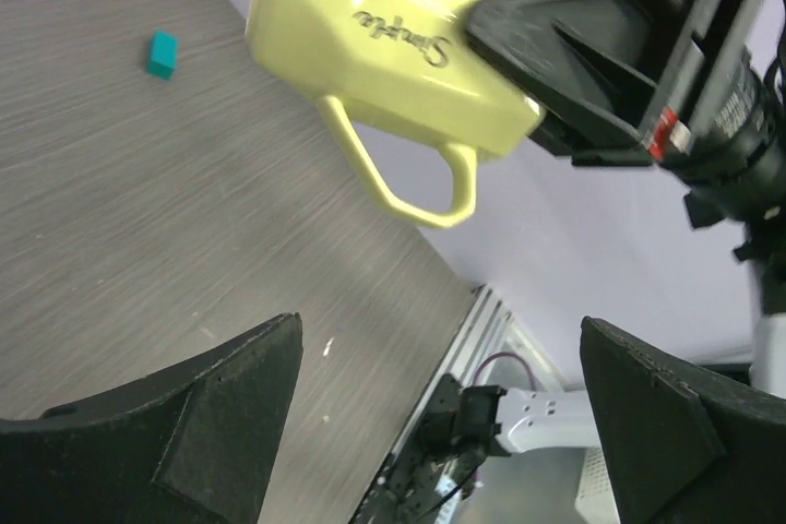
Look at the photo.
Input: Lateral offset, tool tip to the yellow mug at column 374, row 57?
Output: Left by 23 millimeters.
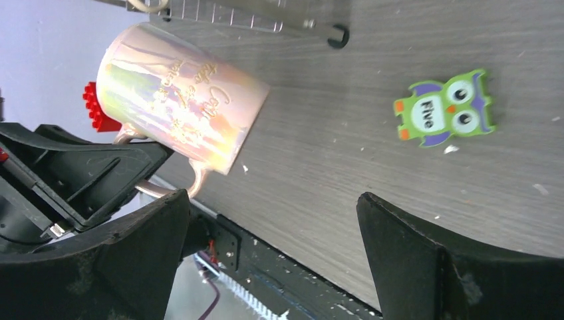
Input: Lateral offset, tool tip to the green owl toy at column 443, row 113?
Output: Right by 136 millimeters.
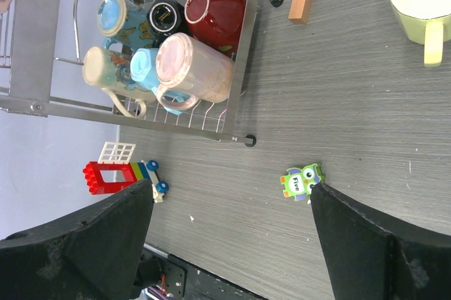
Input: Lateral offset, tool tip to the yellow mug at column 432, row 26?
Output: Right by 202 millimeters.
